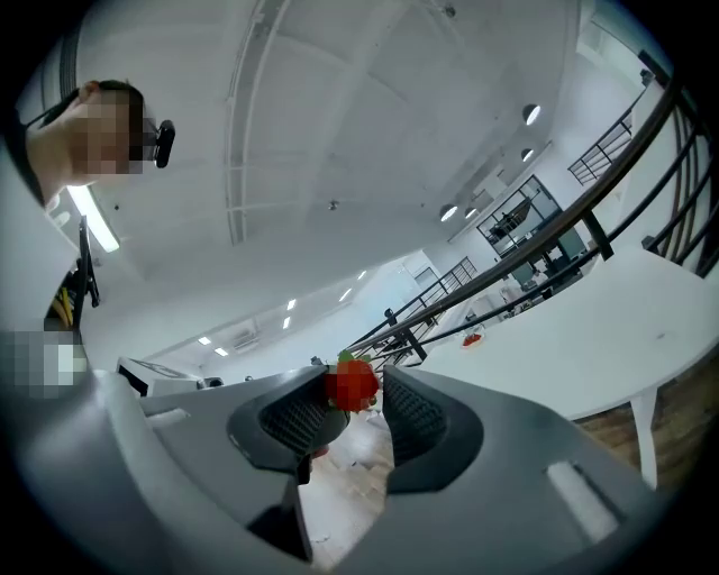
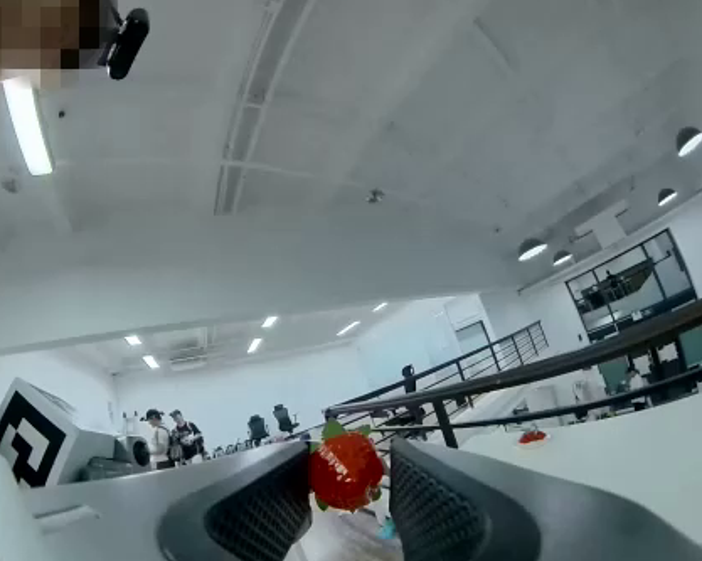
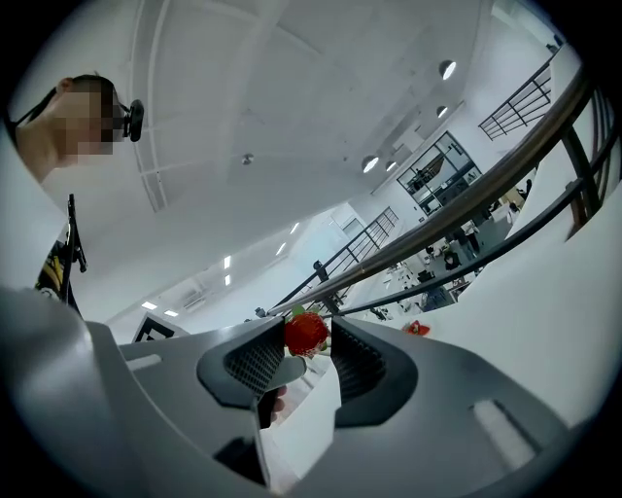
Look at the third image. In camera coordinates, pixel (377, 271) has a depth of 2.0ft.
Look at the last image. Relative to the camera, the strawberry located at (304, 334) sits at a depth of 0.3ft.
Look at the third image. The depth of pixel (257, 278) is 23.6ft.
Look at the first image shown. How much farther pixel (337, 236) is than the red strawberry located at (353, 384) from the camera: 11.5ft.
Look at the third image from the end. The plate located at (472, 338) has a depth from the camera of 2.6ft.
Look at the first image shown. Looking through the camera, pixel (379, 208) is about 14.0ft away.
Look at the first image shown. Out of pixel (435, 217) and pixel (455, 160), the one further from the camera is pixel (435, 217).
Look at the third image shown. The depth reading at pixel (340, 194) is 15.2ft.
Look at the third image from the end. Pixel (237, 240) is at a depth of 8.3ft.
